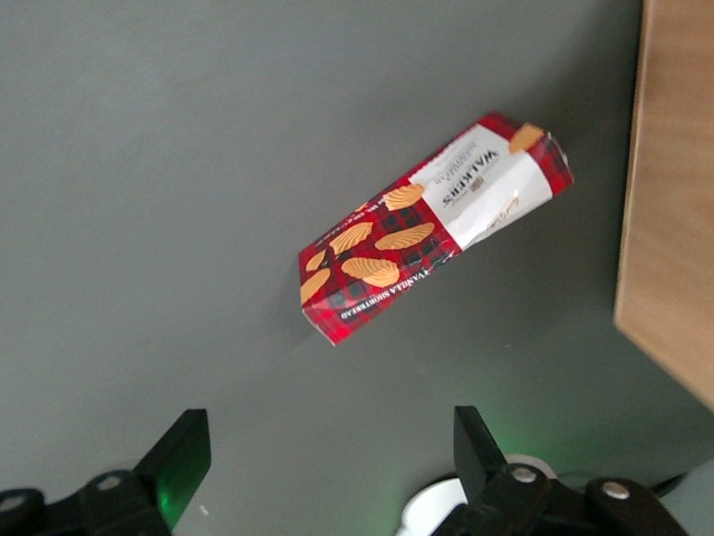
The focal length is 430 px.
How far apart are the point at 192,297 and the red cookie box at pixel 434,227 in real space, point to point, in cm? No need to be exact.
24 cm
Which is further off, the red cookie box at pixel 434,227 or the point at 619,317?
That would be the point at 619,317.
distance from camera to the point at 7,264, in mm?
Approximately 377 mm.
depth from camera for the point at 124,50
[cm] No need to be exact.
I'd say 32 cm.
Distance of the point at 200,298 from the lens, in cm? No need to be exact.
41 cm, roughly.
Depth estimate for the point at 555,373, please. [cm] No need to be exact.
Estimated at 51 cm.
